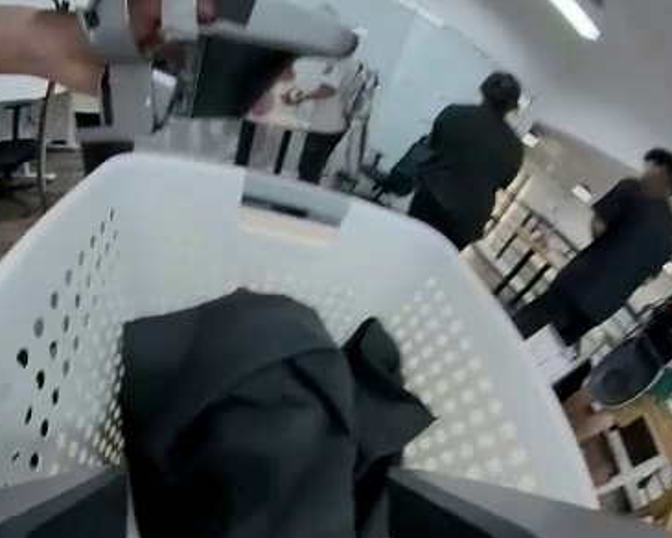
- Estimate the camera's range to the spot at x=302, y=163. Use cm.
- 199.3 cm.
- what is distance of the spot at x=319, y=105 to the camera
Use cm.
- 172.4 cm from the camera.
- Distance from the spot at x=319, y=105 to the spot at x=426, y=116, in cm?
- It's about 201.7 cm.
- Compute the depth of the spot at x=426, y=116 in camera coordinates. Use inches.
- Maybe 126.8 in.
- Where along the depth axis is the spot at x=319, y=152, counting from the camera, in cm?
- I'd say 193.9 cm.
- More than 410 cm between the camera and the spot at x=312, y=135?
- No
